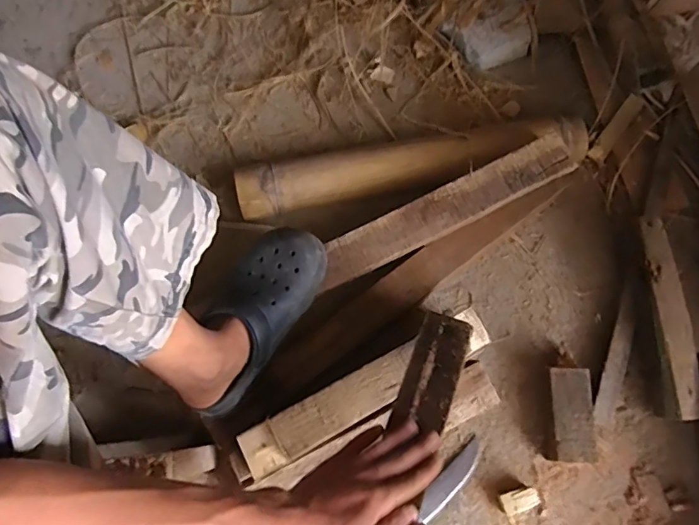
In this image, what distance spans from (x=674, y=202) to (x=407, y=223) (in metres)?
0.462

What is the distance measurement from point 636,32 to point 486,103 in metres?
0.253

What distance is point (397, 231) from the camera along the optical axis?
734mm

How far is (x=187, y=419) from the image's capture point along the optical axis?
67.7 centimetres

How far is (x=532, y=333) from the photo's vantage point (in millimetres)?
764

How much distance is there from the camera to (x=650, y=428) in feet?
2.379

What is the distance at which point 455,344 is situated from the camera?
0.601m

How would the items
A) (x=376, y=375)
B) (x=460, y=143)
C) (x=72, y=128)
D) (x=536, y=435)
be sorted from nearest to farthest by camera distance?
1. (x=72, y=128)
2. (x=376, y=375)
3. (x=536, y=435)
4. (x=460, y=143)

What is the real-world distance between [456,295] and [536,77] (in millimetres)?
453

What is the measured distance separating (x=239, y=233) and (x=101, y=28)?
484 millimetres

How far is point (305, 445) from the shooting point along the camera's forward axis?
615 millimetres

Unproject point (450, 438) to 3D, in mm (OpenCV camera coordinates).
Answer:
(147, 256, 713)

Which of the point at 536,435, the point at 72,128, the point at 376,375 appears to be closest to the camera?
the point at 72,128

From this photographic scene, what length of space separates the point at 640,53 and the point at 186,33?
797mm

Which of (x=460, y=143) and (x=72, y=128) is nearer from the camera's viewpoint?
(x=72, y=128)

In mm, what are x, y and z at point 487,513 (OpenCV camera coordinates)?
(192, 350, 684)

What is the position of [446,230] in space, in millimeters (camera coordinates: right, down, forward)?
(145, -48, 738)

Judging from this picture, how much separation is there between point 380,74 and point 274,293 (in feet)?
1.646

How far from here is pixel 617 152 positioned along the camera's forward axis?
853mm

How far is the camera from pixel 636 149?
2.761ft

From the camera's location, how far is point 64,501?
311mm

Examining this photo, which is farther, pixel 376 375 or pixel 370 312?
pixel 370 312
